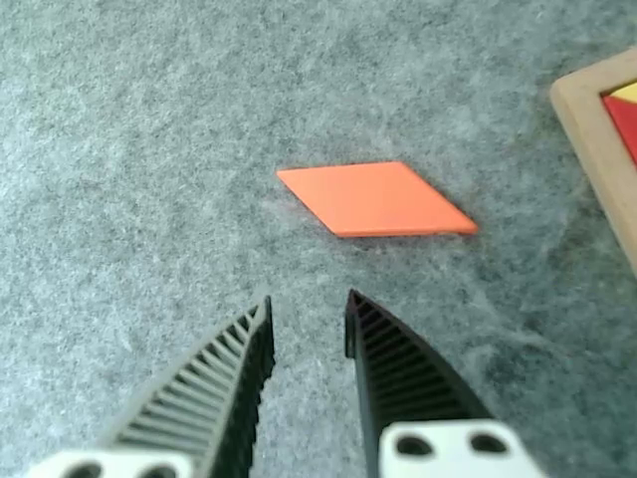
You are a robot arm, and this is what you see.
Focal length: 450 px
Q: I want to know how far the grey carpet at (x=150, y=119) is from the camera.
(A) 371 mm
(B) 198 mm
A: (B) 198 mm
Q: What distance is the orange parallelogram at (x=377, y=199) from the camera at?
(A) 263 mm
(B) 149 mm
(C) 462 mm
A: (B) 149 mm
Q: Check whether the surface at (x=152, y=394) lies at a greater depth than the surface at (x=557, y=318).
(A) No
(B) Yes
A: (A) No
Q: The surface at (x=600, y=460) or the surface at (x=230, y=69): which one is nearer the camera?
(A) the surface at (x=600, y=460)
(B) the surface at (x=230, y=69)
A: (A) the surface at (x=600, y=460)
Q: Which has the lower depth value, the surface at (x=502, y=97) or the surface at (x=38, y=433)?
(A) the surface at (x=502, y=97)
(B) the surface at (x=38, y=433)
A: (A) the surface at (x=502, y=97)
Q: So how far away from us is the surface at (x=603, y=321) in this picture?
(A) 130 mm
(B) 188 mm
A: (A) 130 mm
